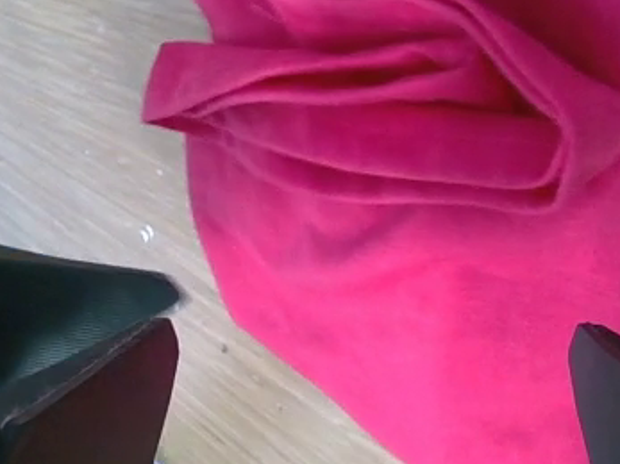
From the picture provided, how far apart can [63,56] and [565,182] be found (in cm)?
31.2

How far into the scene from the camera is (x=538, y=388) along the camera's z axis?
0.613ft

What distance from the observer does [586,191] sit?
0.503 feet

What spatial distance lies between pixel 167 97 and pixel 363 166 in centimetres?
8.0

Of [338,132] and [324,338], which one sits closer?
[338,132]

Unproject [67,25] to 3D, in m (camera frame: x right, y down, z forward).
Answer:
(-0.120, -0.103, 0.363)

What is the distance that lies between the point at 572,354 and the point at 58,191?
406mm

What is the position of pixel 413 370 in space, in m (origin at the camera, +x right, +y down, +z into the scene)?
(0.033, 0.044, 0.218)

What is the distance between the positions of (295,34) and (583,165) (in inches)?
3.62

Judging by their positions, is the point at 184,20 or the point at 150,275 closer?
the point at 150,275

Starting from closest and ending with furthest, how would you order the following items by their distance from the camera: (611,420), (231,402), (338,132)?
1. (611,420)
2. (338,132)
3. (231,402)

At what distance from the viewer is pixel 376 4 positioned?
0.17 m

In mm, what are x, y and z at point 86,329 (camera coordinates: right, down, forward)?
(-75, 33, 245)

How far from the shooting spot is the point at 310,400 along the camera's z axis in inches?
13.48

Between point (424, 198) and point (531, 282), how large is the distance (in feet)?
0.12

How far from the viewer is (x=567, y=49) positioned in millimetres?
150

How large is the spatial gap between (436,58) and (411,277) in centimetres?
6.6

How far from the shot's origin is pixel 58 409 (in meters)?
0.10

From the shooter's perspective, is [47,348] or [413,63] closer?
[413,63]

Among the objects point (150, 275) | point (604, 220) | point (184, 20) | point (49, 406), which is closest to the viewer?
point (49, 406)

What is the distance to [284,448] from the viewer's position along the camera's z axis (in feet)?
1.28

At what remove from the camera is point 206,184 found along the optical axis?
0.898 ft

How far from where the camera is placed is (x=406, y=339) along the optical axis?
21.4 centimetres
